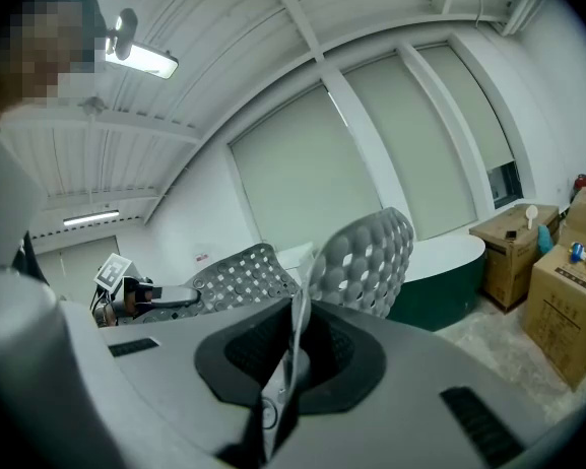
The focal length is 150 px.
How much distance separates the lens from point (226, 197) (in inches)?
80.31

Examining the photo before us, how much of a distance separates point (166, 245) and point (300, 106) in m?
4.132

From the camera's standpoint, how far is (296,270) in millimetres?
1262

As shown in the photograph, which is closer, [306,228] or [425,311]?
[425,311]

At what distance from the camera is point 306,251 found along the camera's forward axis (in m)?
1.502

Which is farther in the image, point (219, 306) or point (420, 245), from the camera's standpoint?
point (420, 245)

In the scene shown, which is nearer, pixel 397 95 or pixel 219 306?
pixel 219 306

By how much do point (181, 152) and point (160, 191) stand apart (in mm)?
1176

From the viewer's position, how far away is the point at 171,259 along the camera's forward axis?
326.1 centimetres

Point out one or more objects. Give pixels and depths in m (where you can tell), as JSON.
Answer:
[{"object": "mat", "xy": [365, 256]}, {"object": "tub", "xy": [436, 271], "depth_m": 0.712}]

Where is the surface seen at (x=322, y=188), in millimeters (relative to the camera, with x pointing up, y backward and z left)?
(515, -1640, -328)

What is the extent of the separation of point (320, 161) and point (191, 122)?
6.161ft

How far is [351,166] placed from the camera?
4.797 feet

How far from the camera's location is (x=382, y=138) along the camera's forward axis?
1.259 metres

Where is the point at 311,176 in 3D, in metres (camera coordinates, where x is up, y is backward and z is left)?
(0.665, -1.660, -0.207)

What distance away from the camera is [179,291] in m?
0.216

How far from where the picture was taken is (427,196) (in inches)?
47.57

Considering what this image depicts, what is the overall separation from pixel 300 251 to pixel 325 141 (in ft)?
4.061
